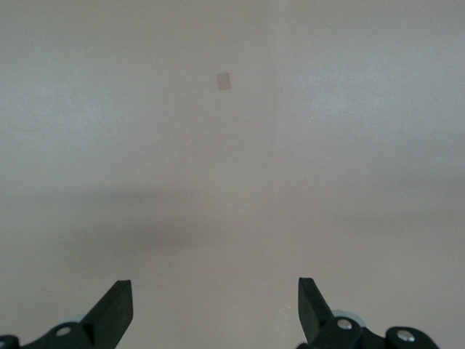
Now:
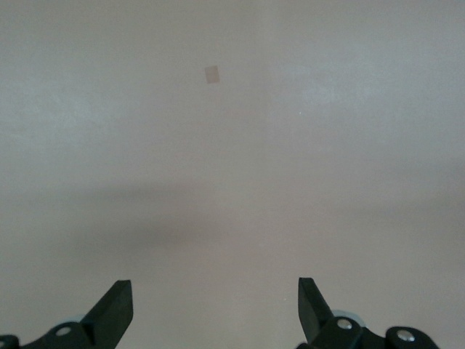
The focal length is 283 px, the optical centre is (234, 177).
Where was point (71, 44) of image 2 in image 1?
[85, 47]
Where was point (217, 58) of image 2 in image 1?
[229, 65]
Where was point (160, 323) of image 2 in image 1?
[162, 329]
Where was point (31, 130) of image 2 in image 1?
[41, 131]
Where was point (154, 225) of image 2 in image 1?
[160, 229]
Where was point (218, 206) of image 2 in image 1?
[225, 211]
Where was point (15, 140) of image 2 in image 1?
[25, 141]
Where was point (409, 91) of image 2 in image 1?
[418, 103]
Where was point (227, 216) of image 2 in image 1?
[234, 222]
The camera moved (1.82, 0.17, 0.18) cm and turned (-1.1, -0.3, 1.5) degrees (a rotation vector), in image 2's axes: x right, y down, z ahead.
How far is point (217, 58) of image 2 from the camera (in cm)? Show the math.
Same point in image 1: (229, 65)
Lens distortion: small
With the camera's turn undone = (229, 65) rotated by (1.1, 0.3, -1.5) degrees = (227, 59)
Disparity in x = 227 - 217 = 10 px
Pixels from centre = 227 - 234 = -7 px
Depth = (focal length · move right - pixels from centre · move ahead) / disparity = (283 · 1.82 - (-7) · 0.18) / 10 = (515.06 - (-1.26)) / 10 = 516.32 / 10 = 51.6 cm
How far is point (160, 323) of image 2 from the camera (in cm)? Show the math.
Same point in image 1: (162, 329)
Lens distortion: small
With the camera's turn undone = (162, 329) rotated by (1.1, 0.3, -1.5) degrees = (168, 324)
Disparity in x = 168 - 160 = 8 px, too small to triangulate
Depth ≈ 60.3 cm
